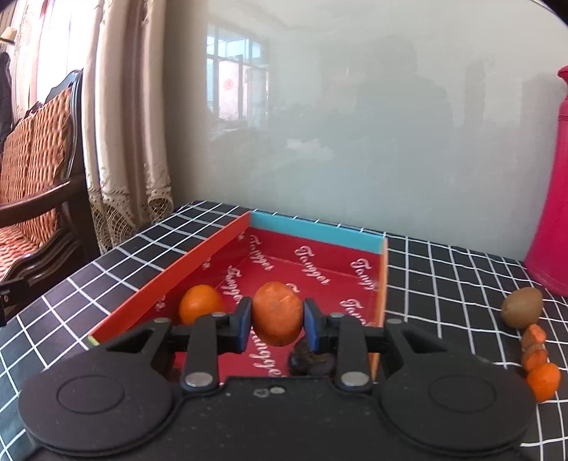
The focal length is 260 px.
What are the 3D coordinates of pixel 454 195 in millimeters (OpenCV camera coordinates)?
(306, -80, 381)

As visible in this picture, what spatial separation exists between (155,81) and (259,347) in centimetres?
54.3

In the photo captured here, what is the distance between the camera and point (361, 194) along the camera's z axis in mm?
454

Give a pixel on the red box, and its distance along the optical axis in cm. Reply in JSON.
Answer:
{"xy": [319, 269], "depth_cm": 31.6}

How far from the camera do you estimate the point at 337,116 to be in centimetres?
41.5

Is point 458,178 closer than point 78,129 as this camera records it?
Yes

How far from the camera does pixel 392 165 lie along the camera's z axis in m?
0.410

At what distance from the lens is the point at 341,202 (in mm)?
475

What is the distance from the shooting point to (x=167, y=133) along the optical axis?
56.8 cm

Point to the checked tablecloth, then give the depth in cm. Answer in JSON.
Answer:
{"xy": [443, 283], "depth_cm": 29.3}

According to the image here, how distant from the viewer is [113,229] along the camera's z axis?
1.685 ft

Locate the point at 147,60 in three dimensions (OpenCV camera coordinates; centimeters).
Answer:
(-27.6, -38.2, 40.8)

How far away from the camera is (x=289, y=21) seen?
0.363 meters

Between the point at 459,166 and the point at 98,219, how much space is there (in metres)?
0.754

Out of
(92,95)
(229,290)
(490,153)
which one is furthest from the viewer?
(92,95)

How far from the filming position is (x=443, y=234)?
413 millimetres

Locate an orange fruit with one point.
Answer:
[278,312]

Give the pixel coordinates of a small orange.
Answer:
(543, 379)

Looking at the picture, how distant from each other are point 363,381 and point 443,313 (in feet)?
0.833

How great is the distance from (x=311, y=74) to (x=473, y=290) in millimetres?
430

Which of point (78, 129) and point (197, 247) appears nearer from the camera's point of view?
point (197, 247)

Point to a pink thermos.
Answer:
(553, 212)

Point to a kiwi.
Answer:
(522, 306)
